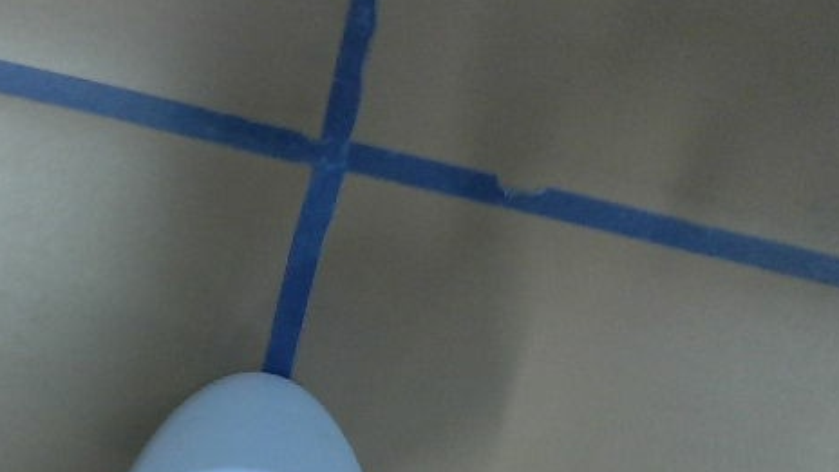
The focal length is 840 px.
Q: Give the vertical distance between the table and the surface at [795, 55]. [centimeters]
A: 0.0 centimetres
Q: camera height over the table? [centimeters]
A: 27.1 centimetres
